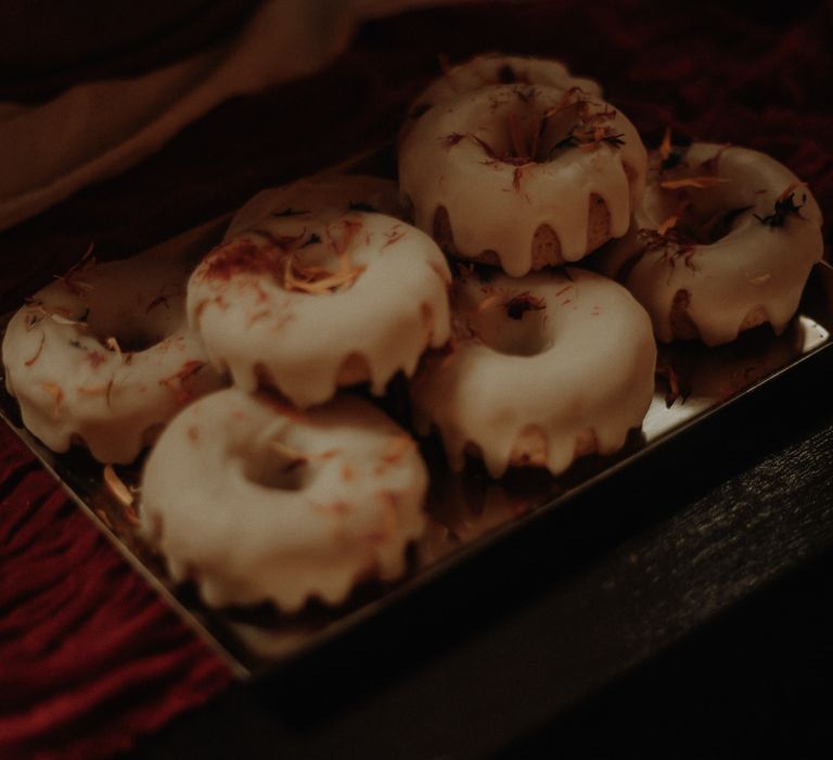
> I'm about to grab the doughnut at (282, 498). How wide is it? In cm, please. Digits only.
7.9
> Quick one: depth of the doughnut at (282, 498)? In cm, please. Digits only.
48.1
